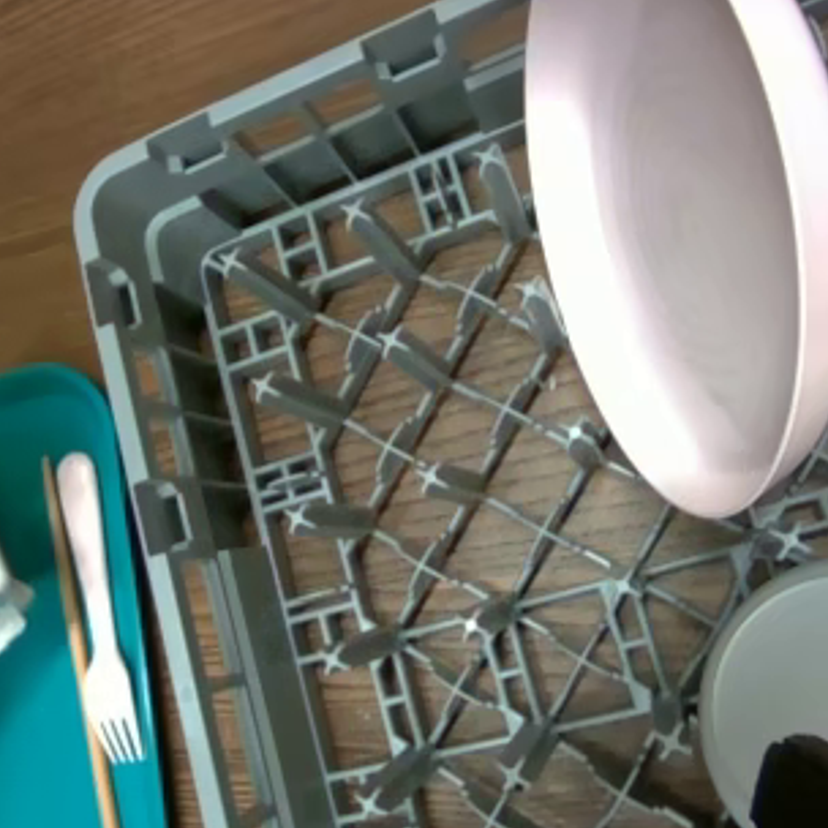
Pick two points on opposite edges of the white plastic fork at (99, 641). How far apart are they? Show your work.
Physical size ~ 15.6 cm
Edges: (68, 456), (119, 760)
Apparent size = sqrt((119 - 68)**2 + (760 - 456)**2) = 308 px
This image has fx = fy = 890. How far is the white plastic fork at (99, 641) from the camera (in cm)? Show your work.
Depth = focal length * physical size / apparent size = 890 * 15.6 / 308 = 45.1 cm
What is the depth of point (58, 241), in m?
0.492
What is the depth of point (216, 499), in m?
0.389
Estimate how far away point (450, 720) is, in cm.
38.0
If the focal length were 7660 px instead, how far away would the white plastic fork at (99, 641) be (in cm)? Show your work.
Depth = focal length * physical size / apparent size = 7660 * 15.6 / 308 = 388.0 cm
